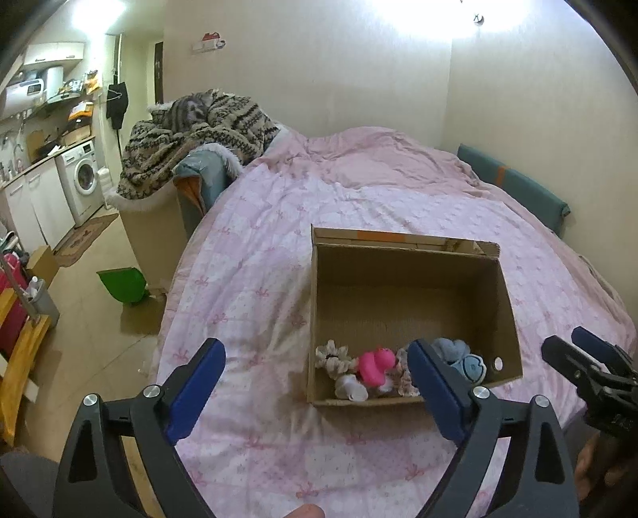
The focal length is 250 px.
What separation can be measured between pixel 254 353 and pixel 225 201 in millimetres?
367

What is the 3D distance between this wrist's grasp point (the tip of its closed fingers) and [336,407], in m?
0.206

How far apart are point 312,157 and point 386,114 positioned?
2.349 ft

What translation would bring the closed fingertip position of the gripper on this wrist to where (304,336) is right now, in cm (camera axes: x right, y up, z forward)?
(-1.6, -6.5, 22.8)

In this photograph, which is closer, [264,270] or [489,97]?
[264,270]

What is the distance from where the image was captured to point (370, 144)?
4.389ft

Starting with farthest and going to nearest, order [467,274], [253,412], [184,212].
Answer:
[184,212] > [467,274] > [253,412]

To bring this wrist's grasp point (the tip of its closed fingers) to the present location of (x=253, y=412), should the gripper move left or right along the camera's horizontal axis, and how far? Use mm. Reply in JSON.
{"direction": "left", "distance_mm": 76}

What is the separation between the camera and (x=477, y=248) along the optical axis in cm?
35.8

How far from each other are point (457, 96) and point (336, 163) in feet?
3.879

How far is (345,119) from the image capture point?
1.442 metres

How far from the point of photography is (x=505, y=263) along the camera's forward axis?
54.7 cm

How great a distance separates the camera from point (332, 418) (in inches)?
10.48

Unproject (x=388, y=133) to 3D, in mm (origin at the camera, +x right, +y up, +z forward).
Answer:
(469, 879, 1345)

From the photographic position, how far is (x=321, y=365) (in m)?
0.310

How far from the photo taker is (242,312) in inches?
14.84

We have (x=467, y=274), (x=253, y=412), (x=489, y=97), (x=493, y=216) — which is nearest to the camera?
(x=253, y=412)

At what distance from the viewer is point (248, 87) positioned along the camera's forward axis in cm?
121.2

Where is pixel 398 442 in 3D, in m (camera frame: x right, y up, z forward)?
(0.103, -0.215, 0.239)

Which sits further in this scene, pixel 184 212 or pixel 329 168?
pixel 329 168

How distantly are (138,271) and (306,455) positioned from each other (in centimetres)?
99.6

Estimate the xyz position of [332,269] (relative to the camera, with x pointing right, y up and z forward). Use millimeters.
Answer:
(23, 1, 339)

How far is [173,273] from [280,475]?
84.8 cm

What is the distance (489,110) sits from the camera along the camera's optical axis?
3.290ft

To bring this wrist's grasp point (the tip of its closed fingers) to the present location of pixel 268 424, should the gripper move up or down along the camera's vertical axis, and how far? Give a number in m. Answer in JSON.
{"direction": "down", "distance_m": 0.151}

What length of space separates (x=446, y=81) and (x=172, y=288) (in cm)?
212.3

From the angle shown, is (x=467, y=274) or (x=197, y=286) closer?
(x=467, y=274)
